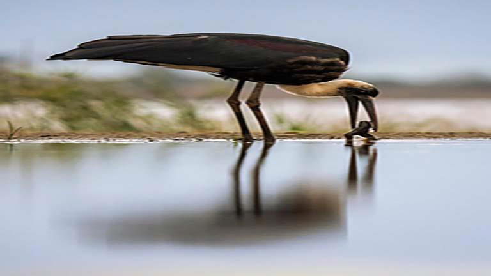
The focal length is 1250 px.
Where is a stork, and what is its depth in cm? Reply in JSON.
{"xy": [242, 66], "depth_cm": 249.3}
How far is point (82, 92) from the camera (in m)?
3.041
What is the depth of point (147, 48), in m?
2.405
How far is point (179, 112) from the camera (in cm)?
306.0
